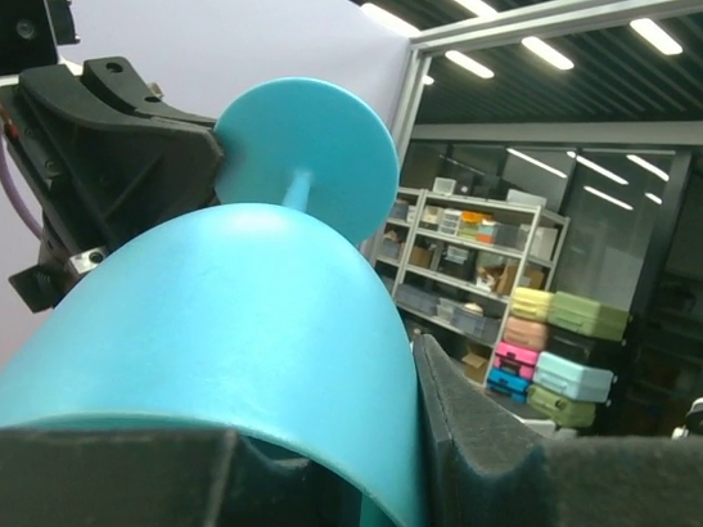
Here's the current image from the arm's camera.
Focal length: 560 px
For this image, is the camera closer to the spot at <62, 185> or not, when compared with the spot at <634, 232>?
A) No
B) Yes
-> B
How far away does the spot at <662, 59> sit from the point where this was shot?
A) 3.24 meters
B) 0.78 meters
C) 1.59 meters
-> A
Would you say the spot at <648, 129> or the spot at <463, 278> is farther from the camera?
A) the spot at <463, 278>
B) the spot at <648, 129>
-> A
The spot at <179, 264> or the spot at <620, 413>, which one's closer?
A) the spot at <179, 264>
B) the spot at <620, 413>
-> A
